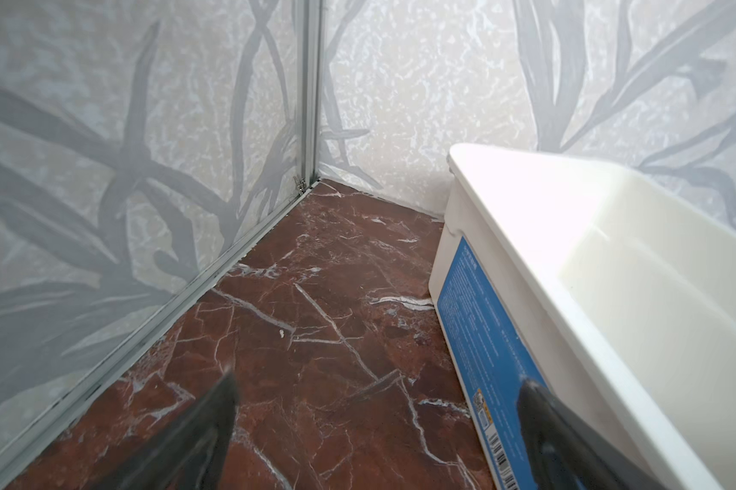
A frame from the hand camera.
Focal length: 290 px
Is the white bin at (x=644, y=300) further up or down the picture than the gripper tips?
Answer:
Up.
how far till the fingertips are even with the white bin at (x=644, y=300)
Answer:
~175 millimetres.
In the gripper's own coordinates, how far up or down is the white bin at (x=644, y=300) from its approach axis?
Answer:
107 millimetres down.
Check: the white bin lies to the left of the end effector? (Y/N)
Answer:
N.
